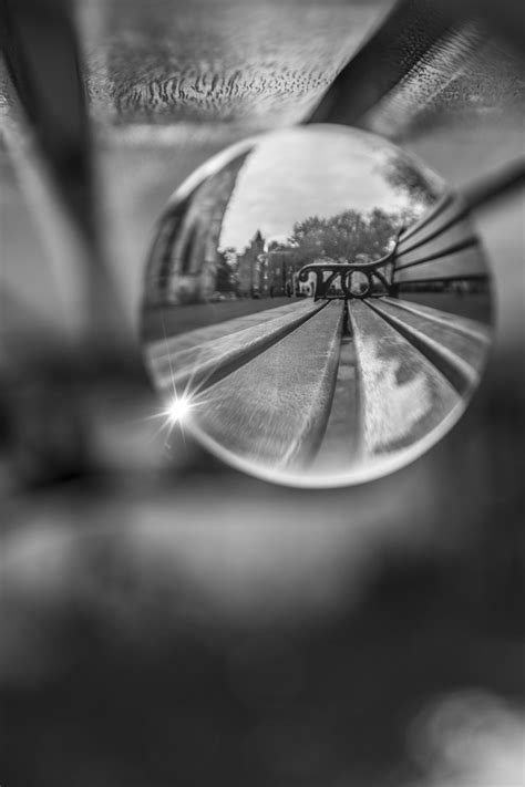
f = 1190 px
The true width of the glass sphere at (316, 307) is 8.0 centimetres.
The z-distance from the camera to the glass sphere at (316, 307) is 25.7 centimetres.
